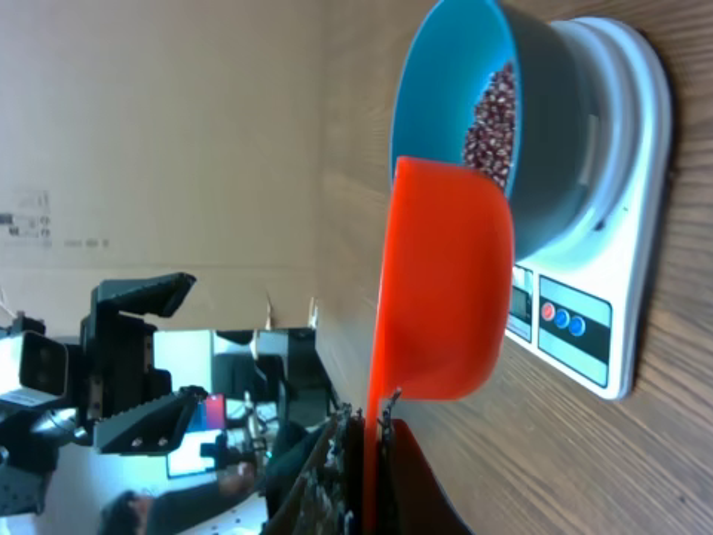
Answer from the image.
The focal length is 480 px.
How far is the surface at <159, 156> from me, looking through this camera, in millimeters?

980 millimeters

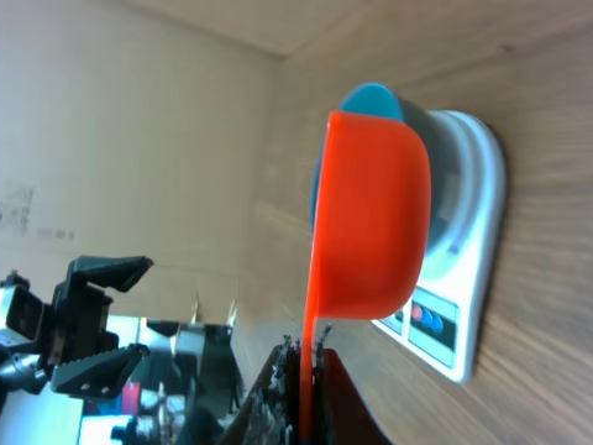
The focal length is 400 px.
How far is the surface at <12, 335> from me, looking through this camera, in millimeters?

358 millimeters

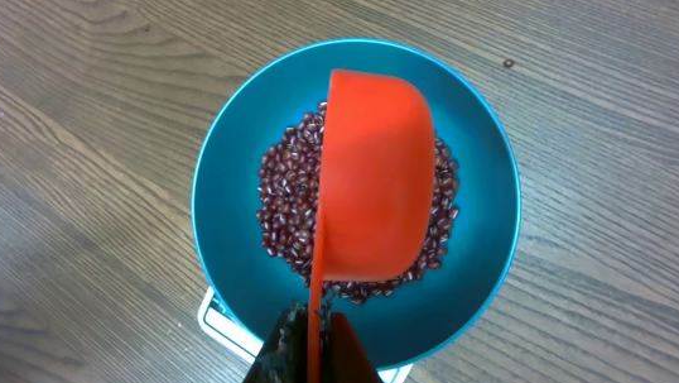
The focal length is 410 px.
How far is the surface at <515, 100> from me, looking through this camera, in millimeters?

289 millimeters

